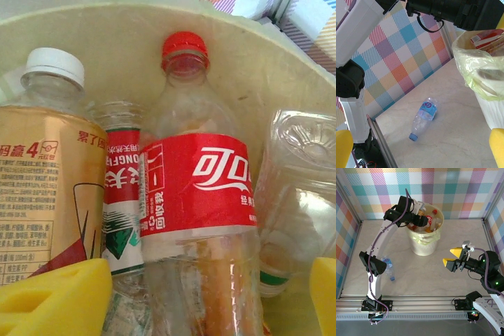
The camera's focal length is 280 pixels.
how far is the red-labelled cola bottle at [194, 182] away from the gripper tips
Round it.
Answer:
5 cm.
